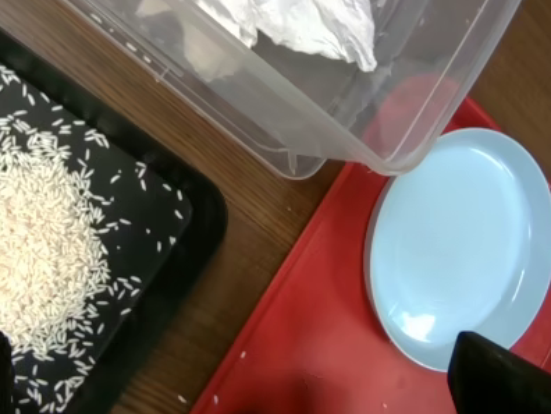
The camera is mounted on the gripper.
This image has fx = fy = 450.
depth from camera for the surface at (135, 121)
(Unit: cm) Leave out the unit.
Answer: 26.4
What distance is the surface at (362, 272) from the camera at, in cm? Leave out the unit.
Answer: 33.9
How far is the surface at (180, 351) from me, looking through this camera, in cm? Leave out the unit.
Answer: 28.8
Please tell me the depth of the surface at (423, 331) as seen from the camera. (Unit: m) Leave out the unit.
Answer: 0.364
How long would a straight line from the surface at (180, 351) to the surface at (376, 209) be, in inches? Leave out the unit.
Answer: 6.6
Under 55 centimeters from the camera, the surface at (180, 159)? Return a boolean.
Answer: True
